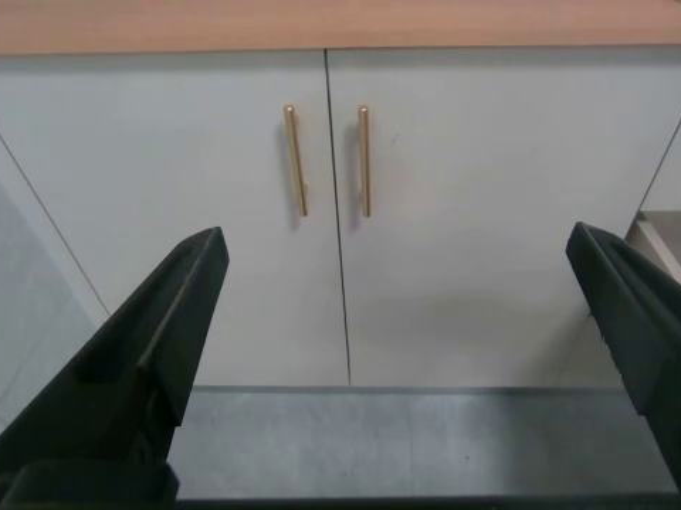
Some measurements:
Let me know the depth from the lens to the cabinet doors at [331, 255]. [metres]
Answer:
Around 0.664 metres.
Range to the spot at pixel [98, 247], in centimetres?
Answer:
Roughly 67.8 centimetres.
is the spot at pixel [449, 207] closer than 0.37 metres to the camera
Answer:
No.
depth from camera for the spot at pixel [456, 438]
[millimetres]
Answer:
Maybe 916 millimetres.
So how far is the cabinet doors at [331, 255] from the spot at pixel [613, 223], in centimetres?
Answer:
Just about 38.7 centimetres.
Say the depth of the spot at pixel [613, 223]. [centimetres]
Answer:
The depth is 59.7 centimetres.
